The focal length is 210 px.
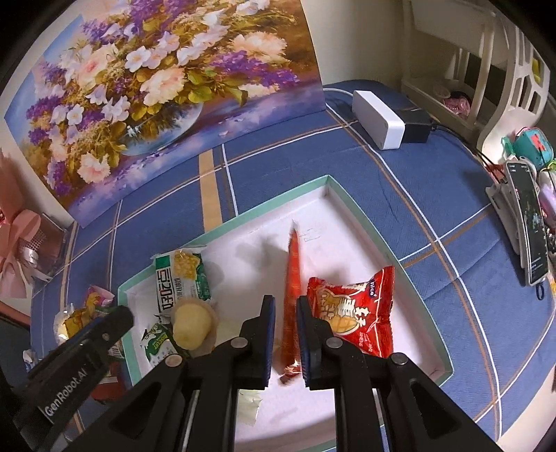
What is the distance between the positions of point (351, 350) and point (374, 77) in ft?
1.875

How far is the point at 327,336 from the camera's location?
83 millimetres

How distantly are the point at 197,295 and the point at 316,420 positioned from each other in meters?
0.162

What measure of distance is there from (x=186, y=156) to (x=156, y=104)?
0.114 metres

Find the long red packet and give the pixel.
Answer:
(291, 278)

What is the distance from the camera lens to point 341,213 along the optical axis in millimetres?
223

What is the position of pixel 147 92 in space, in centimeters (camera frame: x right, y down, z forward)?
(-20.7, -23.6, 21.8)

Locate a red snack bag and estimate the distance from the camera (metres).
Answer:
(350, 313), 0.139 metres

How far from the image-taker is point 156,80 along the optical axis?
209 mm

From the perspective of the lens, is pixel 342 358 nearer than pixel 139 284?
Yes

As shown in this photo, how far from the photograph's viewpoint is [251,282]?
0.694 feet

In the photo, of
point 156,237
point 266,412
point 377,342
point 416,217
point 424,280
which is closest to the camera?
point 377,342

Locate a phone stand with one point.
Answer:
(509, 219)

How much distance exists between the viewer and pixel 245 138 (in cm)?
32.5

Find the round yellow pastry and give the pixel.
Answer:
[193, 323]

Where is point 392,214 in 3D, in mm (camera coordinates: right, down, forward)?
(125, -34, 215)

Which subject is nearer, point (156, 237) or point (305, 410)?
point (305, 410)

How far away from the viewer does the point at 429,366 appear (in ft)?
0.454

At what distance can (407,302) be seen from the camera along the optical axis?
0.529 ft

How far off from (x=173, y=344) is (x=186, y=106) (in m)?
0.331

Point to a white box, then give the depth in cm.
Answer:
(376, 118), 23.9 cm

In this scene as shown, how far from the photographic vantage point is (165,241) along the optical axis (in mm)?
263

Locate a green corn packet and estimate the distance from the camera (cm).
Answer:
(181, 282), 19.2 cm
